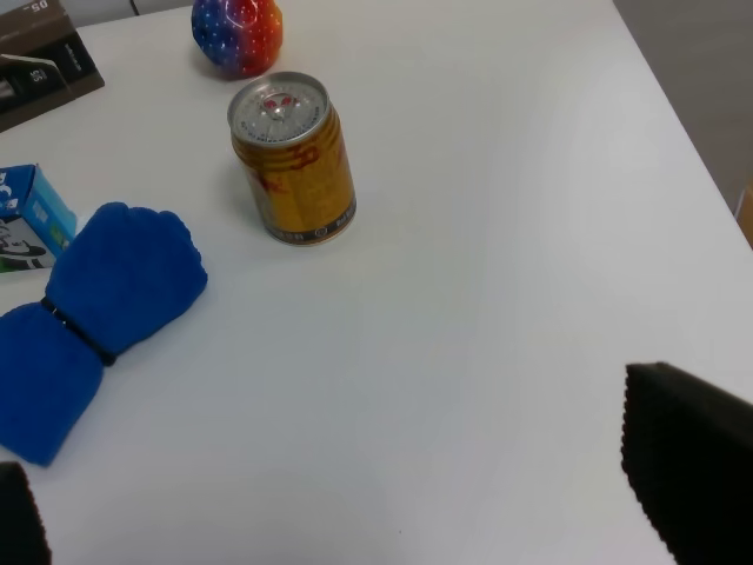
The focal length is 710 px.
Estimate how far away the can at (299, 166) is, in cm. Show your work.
True span: about 10.9 cm
Edge pixels: (263, 75), (328, 238)
Apparent span = sqrt((328 - 263)^2 + (238 - 75)^2) = 175 px
Depth = focal length * true span / apparent span = 710 * 10.9 / 175 = 44.2 cm
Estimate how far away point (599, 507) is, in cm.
35.5
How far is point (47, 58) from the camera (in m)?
0.551
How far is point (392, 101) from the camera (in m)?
0.556
